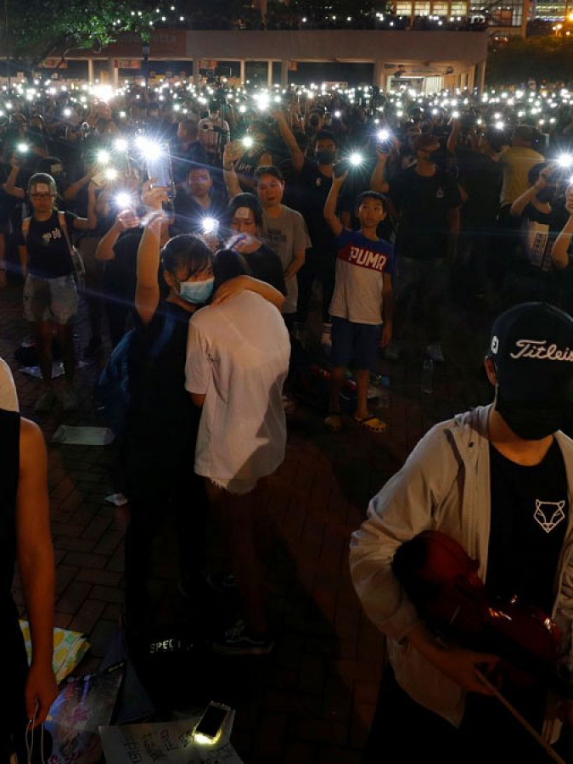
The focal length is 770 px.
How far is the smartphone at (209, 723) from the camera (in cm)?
336.9
